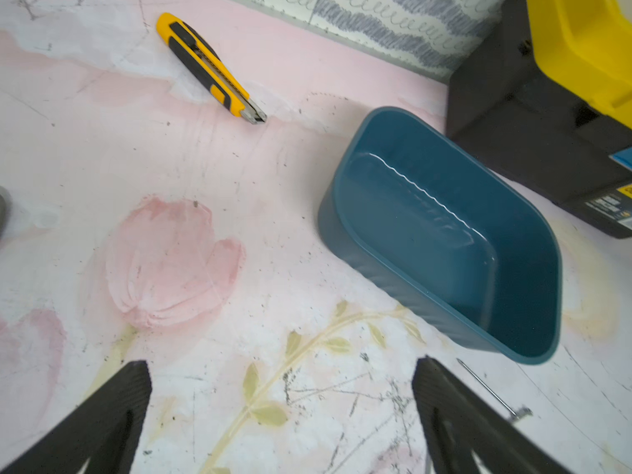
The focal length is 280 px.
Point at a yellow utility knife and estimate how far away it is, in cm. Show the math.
Pixel: (185, 41)
Edges: (162, 15), (256, 123)
Size in pixels = √((256 − 162)² + (123 − 15)²) = 143 px
True size ≈ 15.0 cm
Distance from the camera = focal length × true size / size in pixels = 280 × 15.0 / 143 = 29.4 cm
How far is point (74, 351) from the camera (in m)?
0.201
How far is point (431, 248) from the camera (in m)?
0.322
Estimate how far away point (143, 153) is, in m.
0.266
